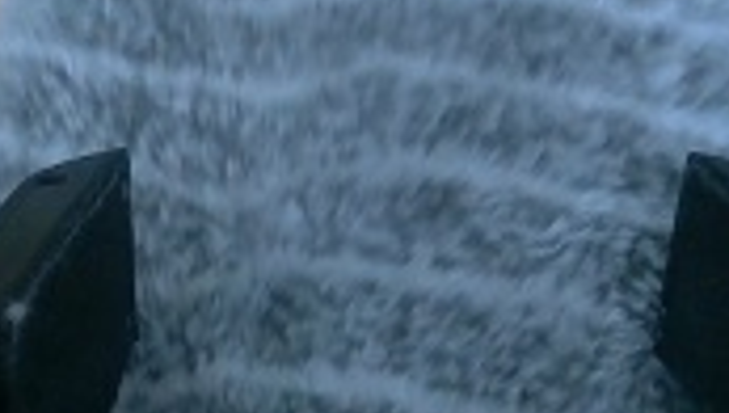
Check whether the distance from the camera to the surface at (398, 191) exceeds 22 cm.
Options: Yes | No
No

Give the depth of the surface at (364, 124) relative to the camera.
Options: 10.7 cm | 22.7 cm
10.7 cm

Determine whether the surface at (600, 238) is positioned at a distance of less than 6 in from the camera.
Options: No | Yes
Yes

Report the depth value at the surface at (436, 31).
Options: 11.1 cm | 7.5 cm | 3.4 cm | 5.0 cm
11.1 cm

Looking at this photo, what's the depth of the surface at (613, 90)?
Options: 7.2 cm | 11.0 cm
11.0 cm

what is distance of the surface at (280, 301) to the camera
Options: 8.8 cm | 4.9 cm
8.8 cm

